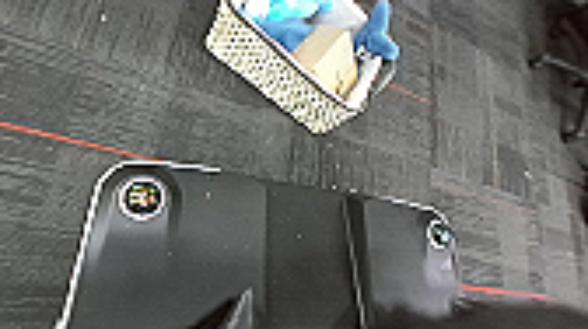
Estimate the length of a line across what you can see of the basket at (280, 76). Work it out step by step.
Real size ≈ 37.5 cm
Endpoints: (214, 22), (339, 124)
Size in the image = √((339 − 214)² + (124 − 22)²) = 161 px
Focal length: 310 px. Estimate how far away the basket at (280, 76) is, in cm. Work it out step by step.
Distance = focal length × real size / size in the image = 310 × 37.5 / 161 = 72.2 cm
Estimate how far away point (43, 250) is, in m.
0.561
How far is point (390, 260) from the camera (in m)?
0.577
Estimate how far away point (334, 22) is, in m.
0.871
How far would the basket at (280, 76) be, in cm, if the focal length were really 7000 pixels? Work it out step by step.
Distance = focal length × real size / size in the image = 7000 × 37.5 / 161 = 1630.4 cm
